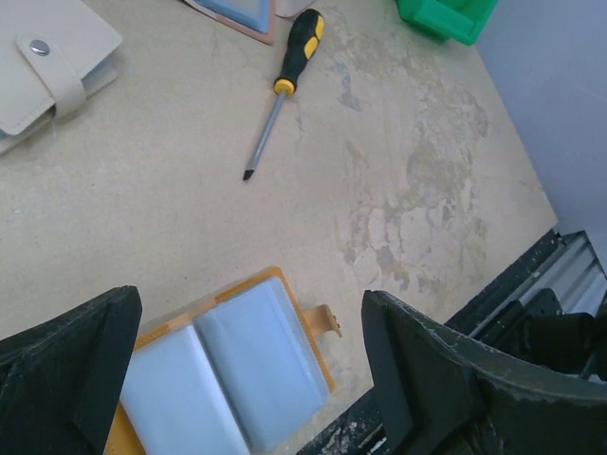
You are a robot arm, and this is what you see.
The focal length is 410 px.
Q: Straight-line distance, the spot at pixel (79, 58) to the spot at pixel (116, 421), in inches?
A: 8.4
Q: What depth does the camera see the spot at pixel (474, 264) at, in inches?
A: 19.0
Q: Can you tell how far the spot at pixel (79, 58) is from the camera, in inches?
A: 9.5
Q: Which object, the spot at pixel (116, 421) or the spot at pixel (522, 276), has more distance to the camera?
A: spot at pixel (522, 276)
Q: i need the depth for the spot at pixel (439, 245)
(Unit: inches)
A: 17.8
Q: Less than 52 in between the lens and the spot at pixel (562, 255)?
A: yep
